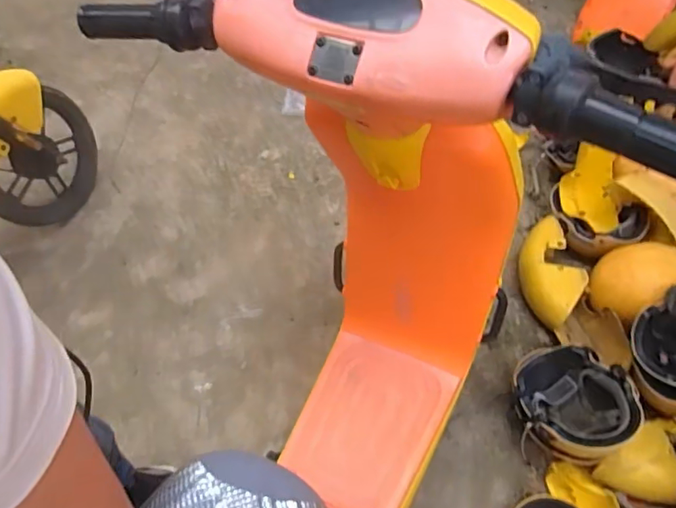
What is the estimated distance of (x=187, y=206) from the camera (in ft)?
5.45

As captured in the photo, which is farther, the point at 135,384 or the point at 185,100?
the point at 185,100

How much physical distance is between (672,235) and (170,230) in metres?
1.45

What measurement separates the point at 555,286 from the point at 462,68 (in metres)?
1.10

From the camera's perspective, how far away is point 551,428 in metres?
1.07

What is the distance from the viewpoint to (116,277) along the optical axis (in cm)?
150.8

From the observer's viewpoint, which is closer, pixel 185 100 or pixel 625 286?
pixel 625 286

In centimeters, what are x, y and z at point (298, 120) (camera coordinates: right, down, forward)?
(-14.1, -47.1, 180.5)

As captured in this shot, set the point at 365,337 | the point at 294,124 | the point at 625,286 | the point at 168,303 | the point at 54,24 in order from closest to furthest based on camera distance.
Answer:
the point at 365,337 < the point at 625,286 < the point at 168,303 < the point at 294,124 < the point at 54,24

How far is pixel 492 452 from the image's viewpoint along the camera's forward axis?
1257mm

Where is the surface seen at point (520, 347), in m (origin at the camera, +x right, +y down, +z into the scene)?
(0.505, 0.257, 1.412)

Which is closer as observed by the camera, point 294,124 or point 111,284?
point 111,284

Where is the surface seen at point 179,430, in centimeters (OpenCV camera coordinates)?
(-40.5, 45.0, 130.6)

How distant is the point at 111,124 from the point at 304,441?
1.41 m

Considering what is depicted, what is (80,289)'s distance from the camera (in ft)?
4.87

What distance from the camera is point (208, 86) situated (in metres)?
1.88

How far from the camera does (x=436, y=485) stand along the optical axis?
3.999ft

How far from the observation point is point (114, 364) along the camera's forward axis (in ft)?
4.54

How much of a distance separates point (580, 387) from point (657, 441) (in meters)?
0.19

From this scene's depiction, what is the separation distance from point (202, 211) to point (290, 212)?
11.22 inches

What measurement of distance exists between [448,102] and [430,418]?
0.75 m

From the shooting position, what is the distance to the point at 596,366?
3.811 feet

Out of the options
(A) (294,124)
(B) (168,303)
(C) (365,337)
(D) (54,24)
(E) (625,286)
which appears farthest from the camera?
(D) (54,24)
